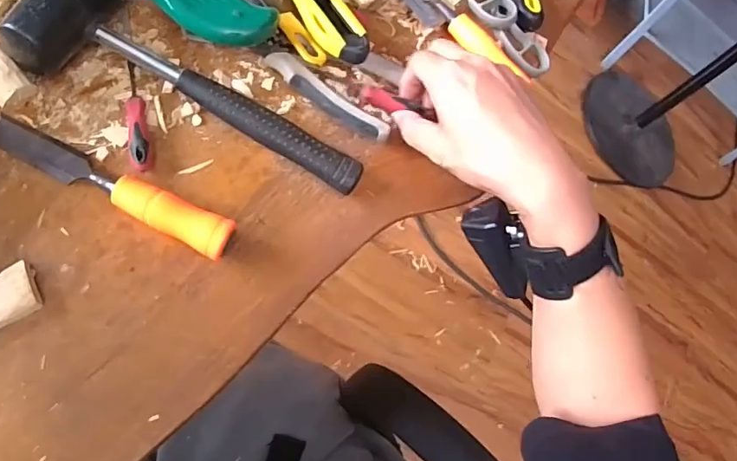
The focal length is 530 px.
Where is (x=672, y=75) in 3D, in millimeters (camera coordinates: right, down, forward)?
(1083, -522, 1581)

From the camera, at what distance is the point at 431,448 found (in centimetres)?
45.6

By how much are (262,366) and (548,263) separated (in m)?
0.35

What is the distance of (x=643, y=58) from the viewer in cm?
144.8

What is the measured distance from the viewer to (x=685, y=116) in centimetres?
150.3

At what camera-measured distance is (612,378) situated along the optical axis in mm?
308

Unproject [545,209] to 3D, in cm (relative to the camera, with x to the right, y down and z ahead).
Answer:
(10.2, -1.2, 29.2)

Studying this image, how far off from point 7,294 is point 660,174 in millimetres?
1538

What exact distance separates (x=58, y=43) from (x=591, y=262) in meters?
0.36

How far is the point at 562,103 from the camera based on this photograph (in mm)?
1355

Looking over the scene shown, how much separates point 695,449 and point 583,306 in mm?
1293

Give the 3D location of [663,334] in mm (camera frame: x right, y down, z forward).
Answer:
(819, 274, 1279)

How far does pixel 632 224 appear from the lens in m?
1.26

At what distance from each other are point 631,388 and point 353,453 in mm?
298

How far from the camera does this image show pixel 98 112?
322mm

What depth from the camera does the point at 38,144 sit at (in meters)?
0.30

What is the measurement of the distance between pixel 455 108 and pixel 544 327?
15.2 cm

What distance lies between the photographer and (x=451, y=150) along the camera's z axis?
1.040 ft
